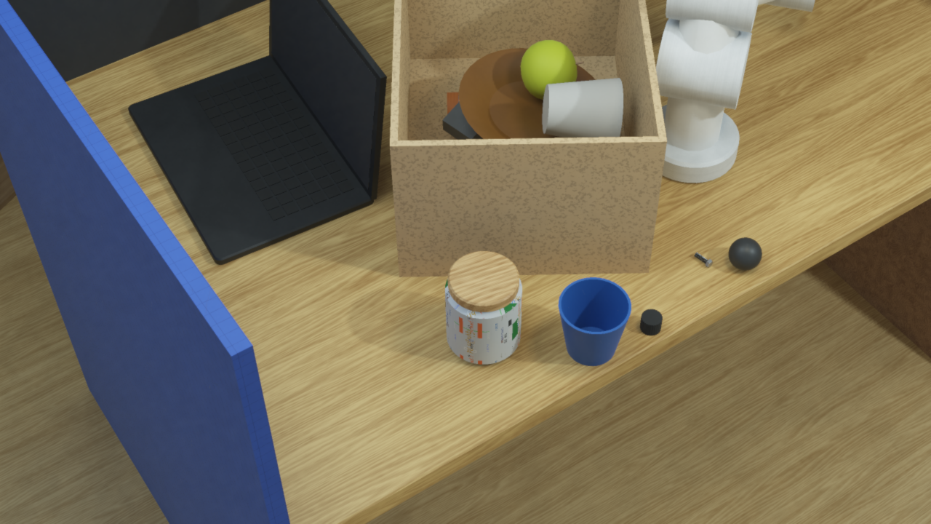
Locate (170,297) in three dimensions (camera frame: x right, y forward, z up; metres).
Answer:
(-0.270, 1.262, -0.032)

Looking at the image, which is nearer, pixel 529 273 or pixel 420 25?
pixel 529 273

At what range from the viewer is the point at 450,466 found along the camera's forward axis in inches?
59.06

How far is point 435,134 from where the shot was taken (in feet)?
5.956

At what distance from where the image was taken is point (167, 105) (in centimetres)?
184.4

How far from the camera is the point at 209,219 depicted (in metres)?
1.708

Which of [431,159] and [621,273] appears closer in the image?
[431,159]

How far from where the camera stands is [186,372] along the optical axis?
1373 mm

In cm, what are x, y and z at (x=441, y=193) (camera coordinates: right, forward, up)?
(-2.7, 155.0, 7.7)

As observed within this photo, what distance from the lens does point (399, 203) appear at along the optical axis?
1562 mm

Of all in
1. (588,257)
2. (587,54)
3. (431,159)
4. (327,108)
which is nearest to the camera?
(431,159)

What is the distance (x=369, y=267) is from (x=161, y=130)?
36.4cm

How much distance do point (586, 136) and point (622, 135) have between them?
0.162 meters

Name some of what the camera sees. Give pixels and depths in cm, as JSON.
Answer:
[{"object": "cap", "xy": [651, 322], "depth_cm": 158.7}, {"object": "cup", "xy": [593, 314], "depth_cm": 159.0}]

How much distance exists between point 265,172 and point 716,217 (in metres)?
0.572

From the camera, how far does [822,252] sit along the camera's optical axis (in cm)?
169.2

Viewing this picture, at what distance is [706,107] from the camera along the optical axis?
5.537 ft

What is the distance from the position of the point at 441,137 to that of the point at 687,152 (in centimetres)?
32.1
